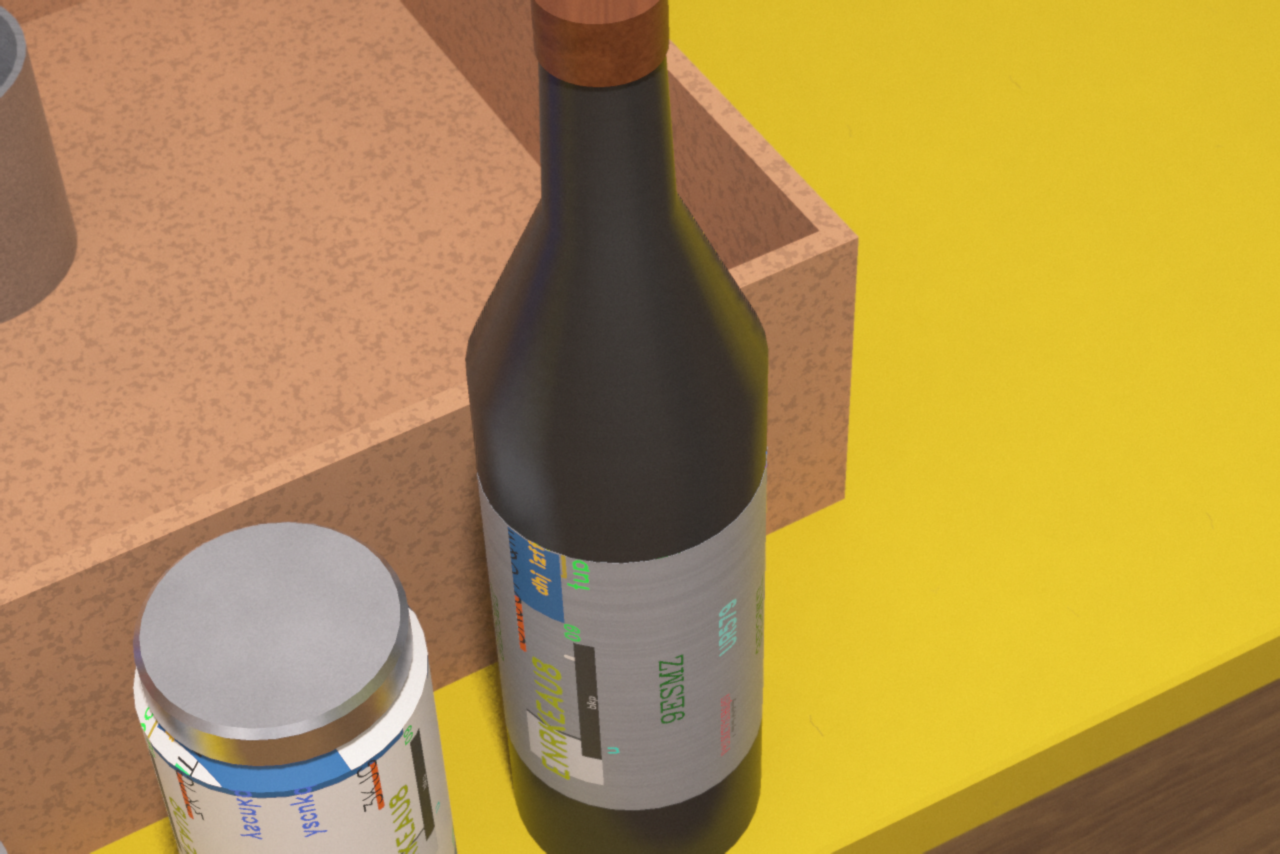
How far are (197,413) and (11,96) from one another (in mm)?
126

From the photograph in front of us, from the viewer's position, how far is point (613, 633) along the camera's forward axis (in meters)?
0.63

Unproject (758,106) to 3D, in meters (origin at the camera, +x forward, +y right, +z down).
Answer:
(0.958, 0.047, -0.127)

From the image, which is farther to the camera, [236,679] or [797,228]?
[797,228]

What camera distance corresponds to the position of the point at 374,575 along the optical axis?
62.1 cm

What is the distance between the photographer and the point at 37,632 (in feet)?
2.15

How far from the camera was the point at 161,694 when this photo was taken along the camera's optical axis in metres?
0.60

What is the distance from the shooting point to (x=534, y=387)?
0.58 meters

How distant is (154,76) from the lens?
3.201ft

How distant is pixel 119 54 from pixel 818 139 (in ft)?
0.94

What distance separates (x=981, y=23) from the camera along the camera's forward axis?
98.9 cm

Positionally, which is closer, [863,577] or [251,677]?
[251,677]

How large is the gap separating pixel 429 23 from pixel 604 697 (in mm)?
415

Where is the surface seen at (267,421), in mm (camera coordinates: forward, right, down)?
(845, -130, -2)

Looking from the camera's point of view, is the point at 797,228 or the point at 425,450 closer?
the point at 425,450

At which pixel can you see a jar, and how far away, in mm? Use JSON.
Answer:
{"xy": [290, 699], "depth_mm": 595}

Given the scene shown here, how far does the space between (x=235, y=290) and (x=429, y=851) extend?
11.77 inches

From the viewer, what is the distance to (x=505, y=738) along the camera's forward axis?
755 mm
